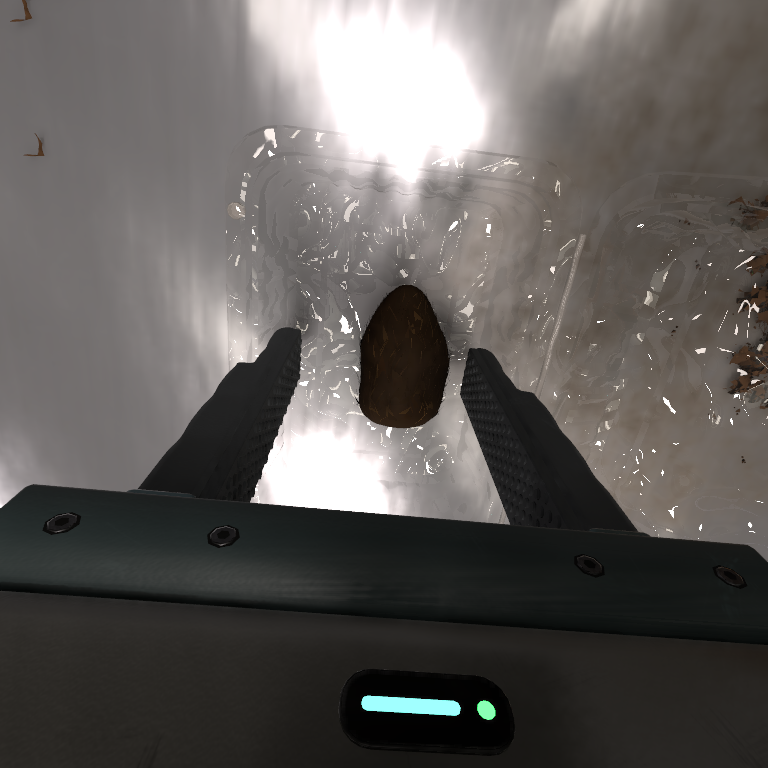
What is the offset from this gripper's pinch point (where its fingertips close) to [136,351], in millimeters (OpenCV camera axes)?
(-122, -6, 14)

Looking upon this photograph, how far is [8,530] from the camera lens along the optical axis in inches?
2.59

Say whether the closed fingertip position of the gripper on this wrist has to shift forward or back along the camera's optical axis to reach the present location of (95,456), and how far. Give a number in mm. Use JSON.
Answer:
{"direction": "forward", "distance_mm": 39}

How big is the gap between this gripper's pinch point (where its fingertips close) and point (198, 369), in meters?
0.095

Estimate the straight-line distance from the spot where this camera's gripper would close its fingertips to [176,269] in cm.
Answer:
10.4

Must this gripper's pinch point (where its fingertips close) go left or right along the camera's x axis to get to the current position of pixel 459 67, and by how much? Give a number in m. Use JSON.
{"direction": "right", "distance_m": 0.030}

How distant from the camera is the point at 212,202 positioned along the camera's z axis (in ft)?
0.640

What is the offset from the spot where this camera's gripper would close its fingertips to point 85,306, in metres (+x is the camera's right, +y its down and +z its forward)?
(-0.140, -0.027, 0.005)

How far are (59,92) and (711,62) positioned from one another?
0.843 ft

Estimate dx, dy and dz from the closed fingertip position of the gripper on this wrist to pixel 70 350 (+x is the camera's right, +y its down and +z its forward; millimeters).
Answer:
(-154, -7, 13)

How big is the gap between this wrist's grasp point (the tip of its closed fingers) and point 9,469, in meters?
0.218

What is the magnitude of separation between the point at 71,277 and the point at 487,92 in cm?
19.9

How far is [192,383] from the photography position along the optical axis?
23.0 centimetres

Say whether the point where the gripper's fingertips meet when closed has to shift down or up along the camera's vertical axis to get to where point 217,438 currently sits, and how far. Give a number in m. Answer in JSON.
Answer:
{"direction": "down", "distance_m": 0.023}

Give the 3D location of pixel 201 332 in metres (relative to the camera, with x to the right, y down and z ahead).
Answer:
(-0.089, -0.025, 0.219)

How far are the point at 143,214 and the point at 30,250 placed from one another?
2.18 inches

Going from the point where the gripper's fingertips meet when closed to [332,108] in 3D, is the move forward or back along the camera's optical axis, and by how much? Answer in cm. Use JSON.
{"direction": "back", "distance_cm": 2.6}

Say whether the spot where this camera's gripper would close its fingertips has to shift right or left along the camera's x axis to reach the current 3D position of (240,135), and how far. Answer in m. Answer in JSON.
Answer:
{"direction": "left", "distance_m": 0.058}

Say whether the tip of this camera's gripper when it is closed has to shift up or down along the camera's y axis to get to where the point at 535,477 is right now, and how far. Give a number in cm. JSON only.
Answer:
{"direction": "down", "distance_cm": 3.4}

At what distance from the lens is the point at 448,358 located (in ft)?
0.648
